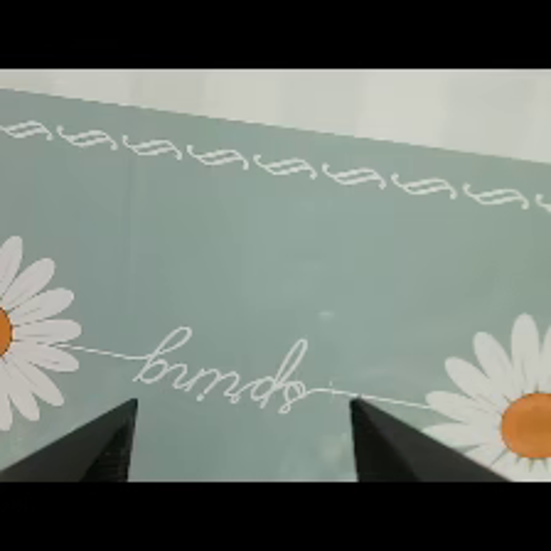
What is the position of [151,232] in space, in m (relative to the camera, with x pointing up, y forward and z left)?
(0.041, 0.311, 0.048)

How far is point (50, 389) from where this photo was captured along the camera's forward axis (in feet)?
1.10

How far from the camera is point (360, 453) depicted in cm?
18.6

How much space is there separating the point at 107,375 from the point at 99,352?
0.01 meters

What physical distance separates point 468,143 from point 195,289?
160 millimetres

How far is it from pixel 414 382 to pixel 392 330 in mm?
32

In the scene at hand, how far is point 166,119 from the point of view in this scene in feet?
0.98

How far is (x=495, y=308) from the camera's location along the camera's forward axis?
298 millimetres

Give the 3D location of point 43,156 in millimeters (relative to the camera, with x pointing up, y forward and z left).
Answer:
(83, 309, 107)

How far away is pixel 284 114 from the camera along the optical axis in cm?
29.1

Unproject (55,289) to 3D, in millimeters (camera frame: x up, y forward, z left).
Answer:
(10, 323, 105)

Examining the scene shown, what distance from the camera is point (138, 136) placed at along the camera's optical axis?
0.30 m

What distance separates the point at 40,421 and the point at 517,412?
10.72 inches

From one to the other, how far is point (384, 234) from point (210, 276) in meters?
0.10

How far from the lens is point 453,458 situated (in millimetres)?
145

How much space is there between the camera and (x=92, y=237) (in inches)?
12.41

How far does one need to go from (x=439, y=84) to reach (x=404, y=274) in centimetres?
9.5

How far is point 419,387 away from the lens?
30.9 cm
